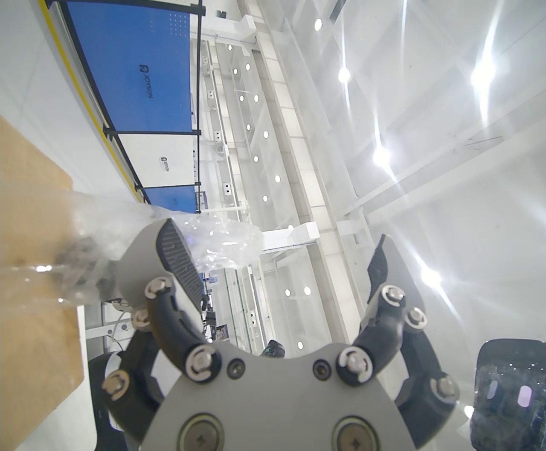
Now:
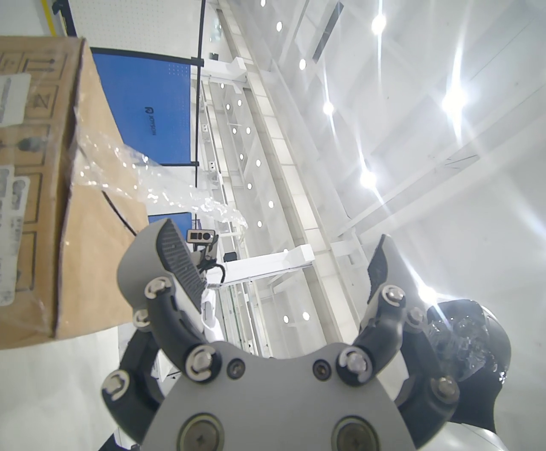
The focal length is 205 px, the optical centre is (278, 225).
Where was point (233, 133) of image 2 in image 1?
[240, 100]
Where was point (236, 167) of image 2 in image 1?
[243, 138]
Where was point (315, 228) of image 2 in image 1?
[322, 205]
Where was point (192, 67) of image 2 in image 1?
[191, 17]
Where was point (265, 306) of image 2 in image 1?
[268, 279]
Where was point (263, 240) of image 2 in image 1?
[268, 214]
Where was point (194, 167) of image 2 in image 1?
[196, 136]
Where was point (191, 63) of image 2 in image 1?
[190, 11]
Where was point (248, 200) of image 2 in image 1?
[255, 174]
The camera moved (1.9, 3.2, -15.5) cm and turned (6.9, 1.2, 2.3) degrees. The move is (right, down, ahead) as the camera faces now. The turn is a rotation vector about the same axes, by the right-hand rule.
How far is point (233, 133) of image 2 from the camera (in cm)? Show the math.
Same point in image 1: (240, 100)
Lens distortion: small
Without the rotation = (240, 100) rotated by (-6.9, -1.2, -2.3) degrees = (234, 133)
Shift in x = 234 − 233 = 1 px, too small to triangulate
Estimated depth ≈ 790.1 cm
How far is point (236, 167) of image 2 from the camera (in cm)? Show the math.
Same point in image 1: (243, 138)
Lens distortion: small
Without the rotation = (243, 138) rotated by (-6.9, -1.2, -2.3) degrees = (237, 167)
Shift in x = 237 − 236 = 1 px, too small to triangulate
Estimated depth ≈ 778.3 cm
